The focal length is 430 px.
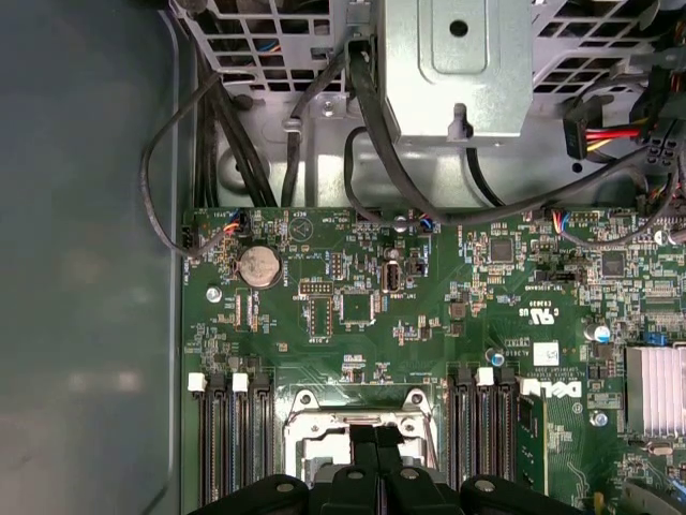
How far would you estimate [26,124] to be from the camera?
10.8 cm

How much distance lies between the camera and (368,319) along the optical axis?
21.5cm

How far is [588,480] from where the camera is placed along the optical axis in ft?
0.697

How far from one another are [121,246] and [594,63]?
0.221m

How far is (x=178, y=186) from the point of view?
212mm

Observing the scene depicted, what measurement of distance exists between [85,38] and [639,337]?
0.272 metres

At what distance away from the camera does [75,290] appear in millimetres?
131

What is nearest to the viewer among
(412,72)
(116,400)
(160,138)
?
(412,72)

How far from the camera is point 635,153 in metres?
0.198

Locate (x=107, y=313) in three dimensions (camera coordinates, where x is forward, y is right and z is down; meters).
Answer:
(0.150, -0.084, 0.018)

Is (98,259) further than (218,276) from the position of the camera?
No

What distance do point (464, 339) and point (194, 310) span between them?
0.138m

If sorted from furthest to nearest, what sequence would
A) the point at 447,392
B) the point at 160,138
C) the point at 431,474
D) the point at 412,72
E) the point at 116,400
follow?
the point at 447,392
the point at 160,138
the point at 116,400
the point at 412,72
the point at 431,474

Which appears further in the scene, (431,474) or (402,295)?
(402,295)

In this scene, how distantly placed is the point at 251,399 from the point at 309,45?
0.164m

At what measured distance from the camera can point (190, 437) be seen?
20.9 cm

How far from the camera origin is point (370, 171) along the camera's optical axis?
0.231 meters

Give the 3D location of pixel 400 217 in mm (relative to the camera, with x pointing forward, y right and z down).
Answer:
(215, 29, -23)

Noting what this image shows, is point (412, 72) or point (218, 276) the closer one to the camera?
point (412, 72)

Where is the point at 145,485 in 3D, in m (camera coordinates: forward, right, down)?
(0.178, -0.084, 0.094)

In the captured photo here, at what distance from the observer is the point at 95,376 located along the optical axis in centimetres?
14.2

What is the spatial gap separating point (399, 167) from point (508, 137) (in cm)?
3.8

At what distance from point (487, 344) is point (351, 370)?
70mm
